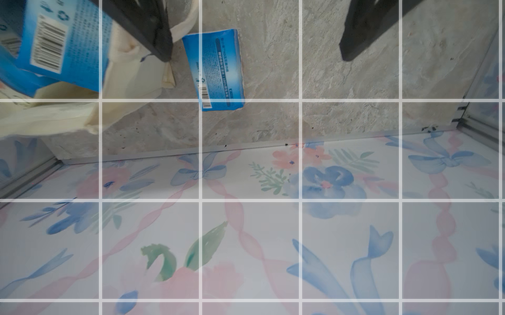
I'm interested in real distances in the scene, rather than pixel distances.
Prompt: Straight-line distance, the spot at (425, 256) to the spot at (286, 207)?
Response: 0.209 meters

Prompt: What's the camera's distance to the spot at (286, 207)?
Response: 0.344 meters

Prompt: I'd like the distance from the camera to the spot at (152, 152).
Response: 0.504 meters

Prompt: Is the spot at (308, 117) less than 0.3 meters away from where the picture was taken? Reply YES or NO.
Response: NO

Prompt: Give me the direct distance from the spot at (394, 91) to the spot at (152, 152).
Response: 0.630 meters

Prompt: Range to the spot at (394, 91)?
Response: 0.397 meters

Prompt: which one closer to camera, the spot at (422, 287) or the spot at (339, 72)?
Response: The spot at (422, 287)

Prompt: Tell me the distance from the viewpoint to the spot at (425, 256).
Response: 0.254 meters

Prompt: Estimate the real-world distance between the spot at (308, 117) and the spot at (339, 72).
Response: 0.109 meters

